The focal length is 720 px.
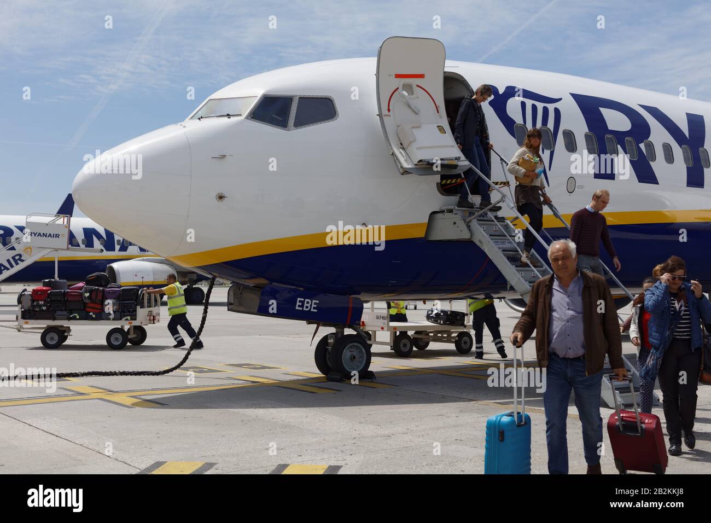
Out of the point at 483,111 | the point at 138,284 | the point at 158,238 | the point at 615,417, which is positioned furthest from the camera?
the point at 138,284

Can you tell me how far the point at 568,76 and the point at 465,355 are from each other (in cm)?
705

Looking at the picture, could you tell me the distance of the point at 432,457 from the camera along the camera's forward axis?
6805 millimetres

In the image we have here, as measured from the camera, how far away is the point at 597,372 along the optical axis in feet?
18.6

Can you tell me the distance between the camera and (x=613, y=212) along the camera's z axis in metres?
12.6

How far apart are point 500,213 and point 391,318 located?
7.05 metres

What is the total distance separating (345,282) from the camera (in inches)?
429

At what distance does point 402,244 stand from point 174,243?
3329 mm

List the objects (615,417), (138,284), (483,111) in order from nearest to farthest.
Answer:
(615,417), (483,111), (138,284)

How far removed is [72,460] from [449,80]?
833 centimetres

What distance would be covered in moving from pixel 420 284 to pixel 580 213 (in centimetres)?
284

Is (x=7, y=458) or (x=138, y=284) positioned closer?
(x=7, y=458)

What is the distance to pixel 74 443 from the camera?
285 inches

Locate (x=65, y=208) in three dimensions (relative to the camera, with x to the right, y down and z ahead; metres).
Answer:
(-14.26, -2.63, 35.50)

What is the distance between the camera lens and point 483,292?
12.3m

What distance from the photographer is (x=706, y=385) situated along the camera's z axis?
38.7ft

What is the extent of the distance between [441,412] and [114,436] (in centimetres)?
399

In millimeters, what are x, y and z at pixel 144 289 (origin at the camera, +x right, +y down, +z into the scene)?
(-5347, 700, 18281)

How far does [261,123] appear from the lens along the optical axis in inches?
404

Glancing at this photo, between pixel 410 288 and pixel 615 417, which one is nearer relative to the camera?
pixel 615 417

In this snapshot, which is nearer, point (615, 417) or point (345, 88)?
point (615, 417)

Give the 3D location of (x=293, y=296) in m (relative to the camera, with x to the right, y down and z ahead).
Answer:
(-0.91, 0.51, 10.52)

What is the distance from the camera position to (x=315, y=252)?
10414mm
